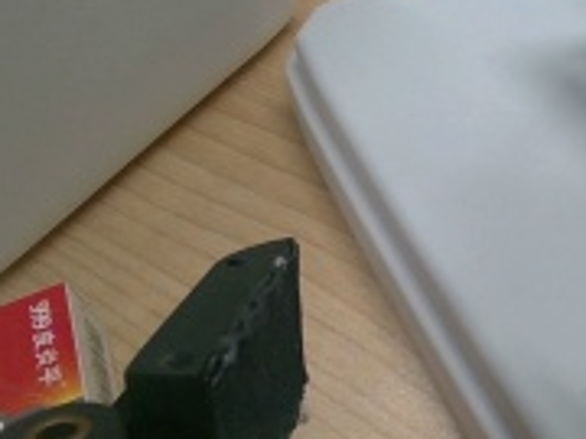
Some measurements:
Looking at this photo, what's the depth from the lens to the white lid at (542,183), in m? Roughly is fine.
0.16 m
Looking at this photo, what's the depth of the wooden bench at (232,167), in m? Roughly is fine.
0.22 m
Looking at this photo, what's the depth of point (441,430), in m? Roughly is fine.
0.15 m
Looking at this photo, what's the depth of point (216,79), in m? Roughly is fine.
0.24 m
